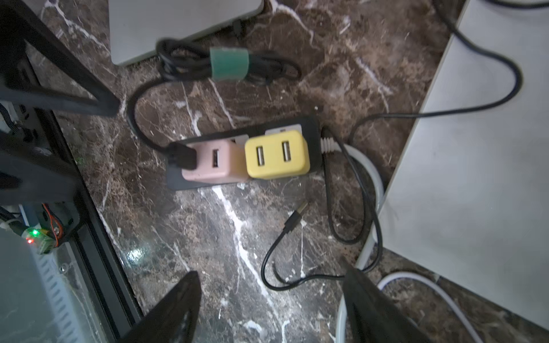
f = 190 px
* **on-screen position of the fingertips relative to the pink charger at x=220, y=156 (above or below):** Below.
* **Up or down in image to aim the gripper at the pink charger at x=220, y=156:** Up.
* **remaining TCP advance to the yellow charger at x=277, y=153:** 5.5 cm.
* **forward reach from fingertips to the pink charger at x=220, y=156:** 6.1 cm.
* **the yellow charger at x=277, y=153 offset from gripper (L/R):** Right: 0.2 cm.
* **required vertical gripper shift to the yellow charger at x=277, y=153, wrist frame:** Up: 4.1 cm.
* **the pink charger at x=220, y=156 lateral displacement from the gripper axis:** Left: 3.8 cm.
